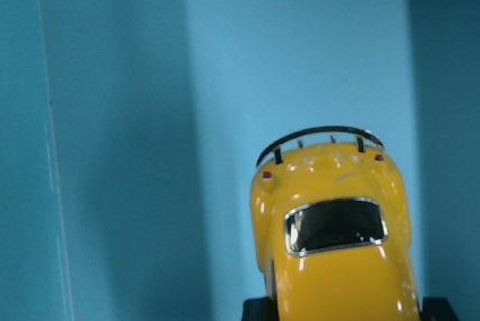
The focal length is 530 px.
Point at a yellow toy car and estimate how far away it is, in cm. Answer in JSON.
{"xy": [331, 219], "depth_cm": 13.9}
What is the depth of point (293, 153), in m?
0.16
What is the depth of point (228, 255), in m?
0.24
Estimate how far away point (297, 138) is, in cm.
18.0
